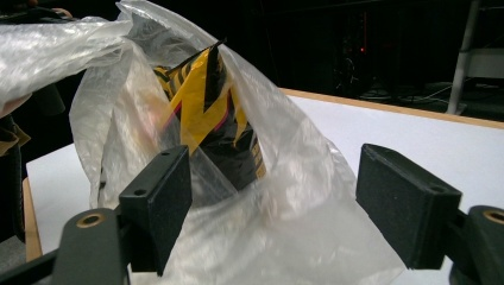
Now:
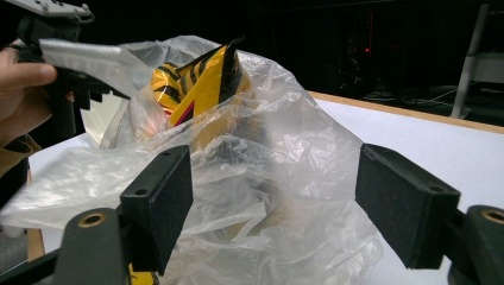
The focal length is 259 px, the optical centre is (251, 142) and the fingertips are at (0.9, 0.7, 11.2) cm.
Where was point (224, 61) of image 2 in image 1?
[207, 62]
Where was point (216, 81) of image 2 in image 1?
[202, 82]
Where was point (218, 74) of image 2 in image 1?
[203, 75]
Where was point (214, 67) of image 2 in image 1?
[199, 68]
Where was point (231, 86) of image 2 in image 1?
[215, 86]
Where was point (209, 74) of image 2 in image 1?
[195, 75]
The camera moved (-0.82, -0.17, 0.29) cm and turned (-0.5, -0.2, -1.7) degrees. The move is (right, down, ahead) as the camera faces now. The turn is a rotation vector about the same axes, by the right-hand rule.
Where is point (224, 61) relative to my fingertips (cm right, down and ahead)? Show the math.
Same point in image 1: (207, 62)
Lens distortion: small
Corrected for the turn = (207, 62) rotated by (0.5, 0.2, 1.7) degrees = (210, 58)
Shift in x = 210 − 224 = -14 px
Pixels from centre = 210 − 251 = -41 px
Depth = (focal length × move right − pixels from centre × move ahead) / shift = (259 × (-0.82) − (-41) × 0.29) / (-14) = (-212.38 − (-11.89)) / (-14) = -200.49 / (-14) = 14.3 cm
Right of the camera = (x − centre x) × depth / focal length = (224 − 251) × 14.3 / 259 = -1.5 cm
Down from the camera = (y − centre y) × depth / focal length = (61 − 142) × 14.3 / 259 = -4.5 cm
Offset = (right, down, depth) − fingertips = (-1.5, -4.5, 14.3) − (0.9, 0.7, 11.2) = (-2.4, -5.2, 3.1) cm
Is that point where the fingertips would close? no
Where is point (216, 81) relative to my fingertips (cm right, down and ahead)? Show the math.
Same point in image 1: (202, 82)
Lens distortion: small, but the point shifts too little to triangulate reliably
Estimated depth ≈ 14.9 cm
Right of the camera = (x − centre x) × depth / focal length = (216 − 251) × 14.9 / 259 = -2.0 cm
Down from the camera = (y − centre y) × depth / focal length = (81 − 142) × 14.9 / 259 = -3.5 cm
Offset = (right, down, depth) − fingertips = (-2.0, -3.5, 14.9) − (0.9, 0.7, 11.2) = (-2.9, -4.2, 3.7) cm
Is that point where the fingertips would close? no
